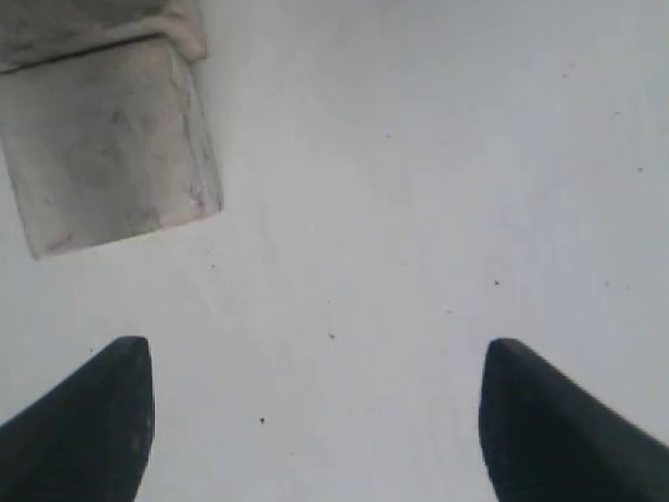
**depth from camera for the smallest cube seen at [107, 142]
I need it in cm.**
12.7

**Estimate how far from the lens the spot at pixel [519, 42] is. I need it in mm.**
173

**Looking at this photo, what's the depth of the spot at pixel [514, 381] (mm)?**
105

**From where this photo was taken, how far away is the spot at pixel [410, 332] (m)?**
0.181

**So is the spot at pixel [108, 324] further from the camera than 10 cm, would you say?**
yes

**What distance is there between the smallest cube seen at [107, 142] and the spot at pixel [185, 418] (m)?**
0.087

